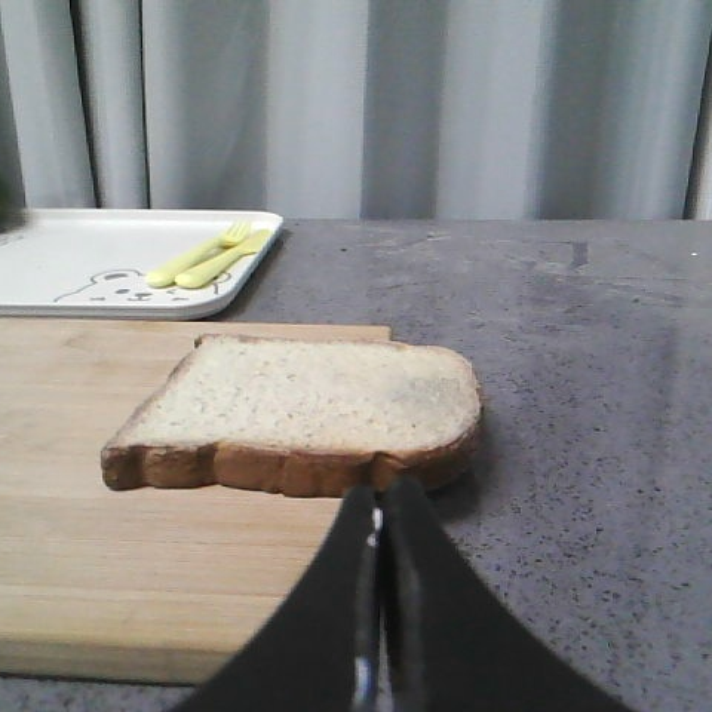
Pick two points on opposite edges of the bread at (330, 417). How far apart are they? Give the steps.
True size ≈ 13.7 cm
Endpoints: (135, 411), (478, 423)
Size in pixels = √((478 − 135)² + (423 − 411)²) = 343 px
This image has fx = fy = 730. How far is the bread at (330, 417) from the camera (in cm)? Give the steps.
Distance = focal length × true size / size in pixels = 730 × 13.7 / 343 = 29.2 cm
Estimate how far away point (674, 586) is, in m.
0.247
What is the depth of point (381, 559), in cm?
9.0
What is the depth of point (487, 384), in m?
0.390
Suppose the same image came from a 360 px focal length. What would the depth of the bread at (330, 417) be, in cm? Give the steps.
Distance = focal length × true size / size in pixels = 360 × 13.7 / 343 = 14.4 cm
